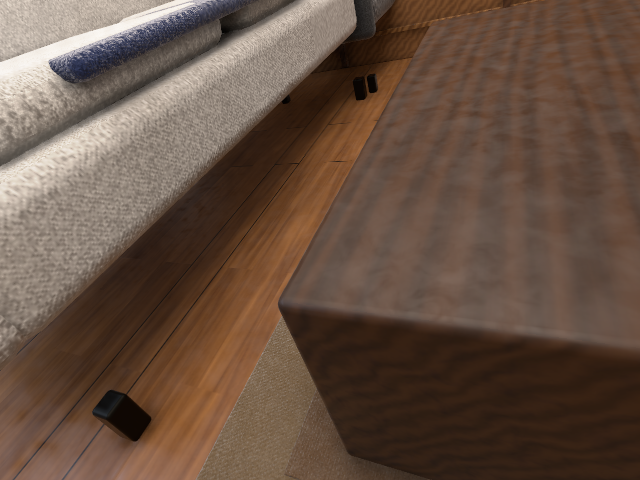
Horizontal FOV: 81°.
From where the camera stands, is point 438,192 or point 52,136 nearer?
point 438,192

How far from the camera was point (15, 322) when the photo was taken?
604mm

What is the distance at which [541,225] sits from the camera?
0.434 meters

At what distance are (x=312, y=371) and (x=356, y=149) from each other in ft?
4.410

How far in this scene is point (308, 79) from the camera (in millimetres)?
2805

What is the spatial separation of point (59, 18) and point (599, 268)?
1735 mm

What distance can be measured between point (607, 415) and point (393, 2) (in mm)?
2625

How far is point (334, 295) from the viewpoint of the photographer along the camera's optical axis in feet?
1.408

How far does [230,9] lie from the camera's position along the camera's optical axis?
107.2 cm

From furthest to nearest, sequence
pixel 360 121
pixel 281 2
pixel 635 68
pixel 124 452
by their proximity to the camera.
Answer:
pixel 360 121, pixel 281 2, pixel 124 452, pixel 635 68

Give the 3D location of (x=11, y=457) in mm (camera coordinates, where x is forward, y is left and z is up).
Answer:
(900, 742, -523)

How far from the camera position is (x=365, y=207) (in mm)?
549

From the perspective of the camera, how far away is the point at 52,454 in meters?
0.879

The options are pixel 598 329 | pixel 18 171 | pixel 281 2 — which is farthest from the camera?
pixel 281 2

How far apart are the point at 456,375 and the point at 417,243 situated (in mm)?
156

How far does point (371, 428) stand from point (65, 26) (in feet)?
5.386

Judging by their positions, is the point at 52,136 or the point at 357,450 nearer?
the point at 357,450

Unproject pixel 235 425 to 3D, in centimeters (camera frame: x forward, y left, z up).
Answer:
(80.1, 18.1, -39.7)

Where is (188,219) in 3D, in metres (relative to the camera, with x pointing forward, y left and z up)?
(1.594, 0.560, 0.087)

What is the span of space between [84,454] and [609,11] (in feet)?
5.469

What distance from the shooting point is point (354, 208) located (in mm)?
554

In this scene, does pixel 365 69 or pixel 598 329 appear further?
pixel 365 69

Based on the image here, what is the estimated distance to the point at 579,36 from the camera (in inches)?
34.11
